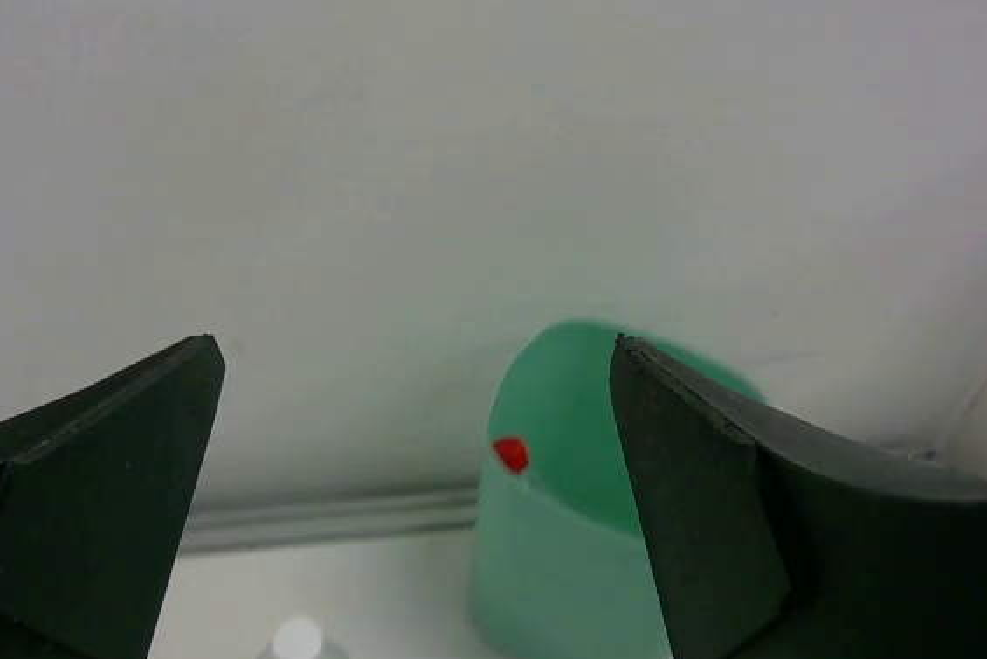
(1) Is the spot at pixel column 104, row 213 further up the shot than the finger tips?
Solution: Yes.
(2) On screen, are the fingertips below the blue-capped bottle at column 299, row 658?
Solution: No.
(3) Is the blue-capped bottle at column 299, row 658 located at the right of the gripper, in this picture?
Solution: No.
